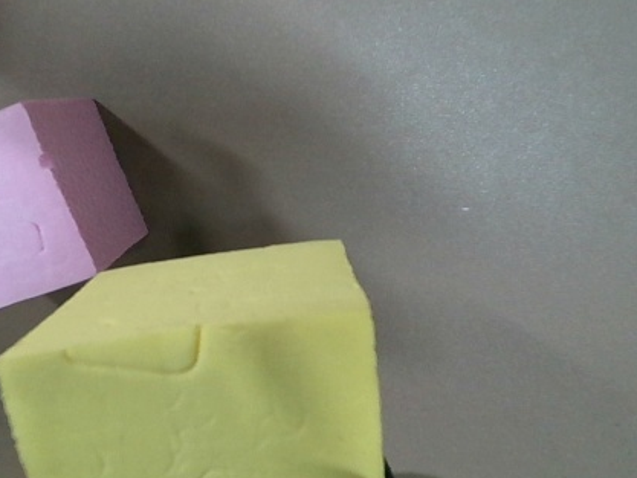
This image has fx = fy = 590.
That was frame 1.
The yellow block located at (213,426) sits 10.0 centimeters from the camera.
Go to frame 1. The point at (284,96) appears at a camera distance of 22.6 centimeters.
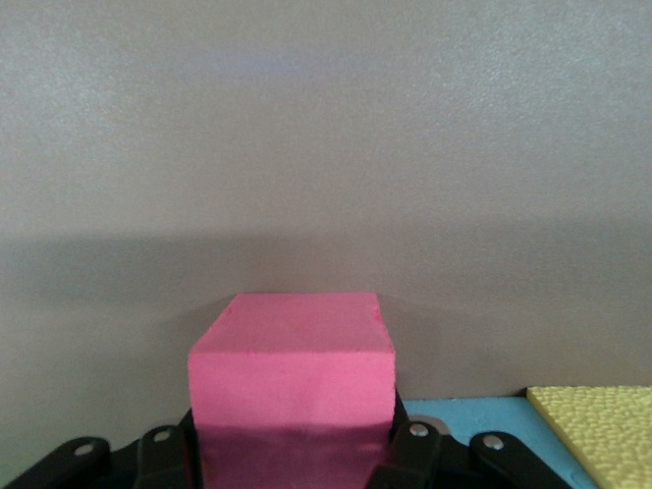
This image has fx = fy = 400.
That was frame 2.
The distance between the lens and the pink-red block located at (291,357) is 10.5 centimeters.
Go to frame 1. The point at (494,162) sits 23.1 centimeters from the camera.
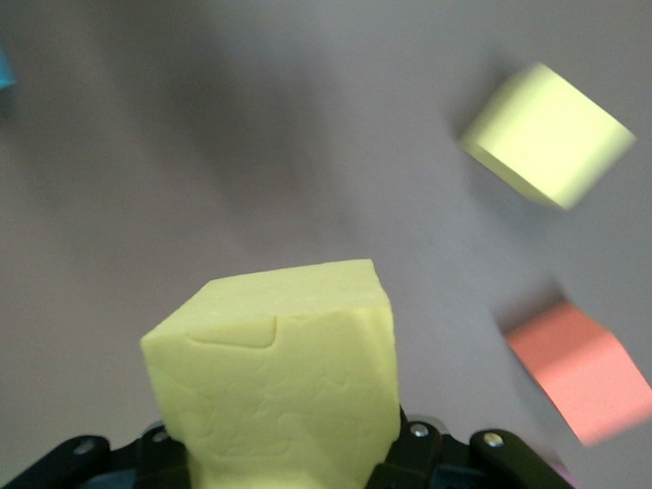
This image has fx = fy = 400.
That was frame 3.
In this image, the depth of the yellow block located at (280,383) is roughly 9.9 centimeters.
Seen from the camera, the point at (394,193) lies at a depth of 31.7 centimeters.
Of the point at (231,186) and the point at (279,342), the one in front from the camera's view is the point at (279,342).
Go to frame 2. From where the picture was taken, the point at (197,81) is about 15.3 centimeters away.
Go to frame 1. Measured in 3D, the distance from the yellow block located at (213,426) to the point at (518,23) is 18.5 centimeters.
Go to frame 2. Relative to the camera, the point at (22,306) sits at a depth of 17.7 centimeters.
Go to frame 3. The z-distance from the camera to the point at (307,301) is 10.8 centimeters.
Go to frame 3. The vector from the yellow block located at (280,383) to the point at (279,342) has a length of 1.1 centimeters.
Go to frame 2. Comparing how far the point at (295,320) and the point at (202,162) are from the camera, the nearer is the point at (295,320).
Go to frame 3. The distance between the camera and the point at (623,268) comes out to 31.1 centimeters.
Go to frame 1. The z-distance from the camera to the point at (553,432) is 25.8 centimeters.
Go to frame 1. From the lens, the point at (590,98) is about 22.4 centimeters away.
